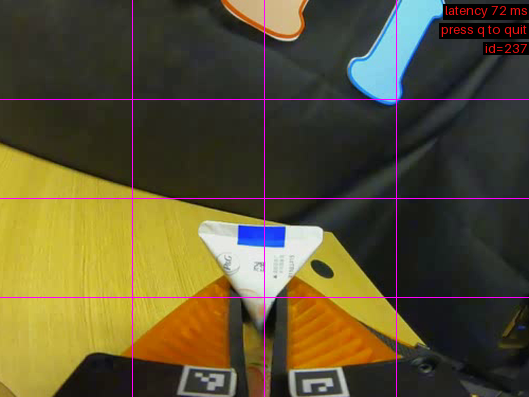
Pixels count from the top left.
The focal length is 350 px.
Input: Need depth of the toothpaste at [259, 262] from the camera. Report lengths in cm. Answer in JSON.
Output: {"value_cm": 13.2}
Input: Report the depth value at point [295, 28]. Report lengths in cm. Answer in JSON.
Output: {"value_cm": 42.4}
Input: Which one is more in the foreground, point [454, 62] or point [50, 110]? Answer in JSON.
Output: {"value": "point [50, 110]"}
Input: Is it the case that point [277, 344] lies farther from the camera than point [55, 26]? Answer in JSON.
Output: {"value": false}
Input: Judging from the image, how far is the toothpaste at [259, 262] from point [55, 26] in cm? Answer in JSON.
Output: {"value_cm": 39.2}
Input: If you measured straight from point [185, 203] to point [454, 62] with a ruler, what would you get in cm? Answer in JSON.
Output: {"value_cm": 63.6}
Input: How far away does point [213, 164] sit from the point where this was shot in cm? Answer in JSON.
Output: {"value_cm": 54.7}
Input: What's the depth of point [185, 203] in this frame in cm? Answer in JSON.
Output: {"value_cm": 58.2}
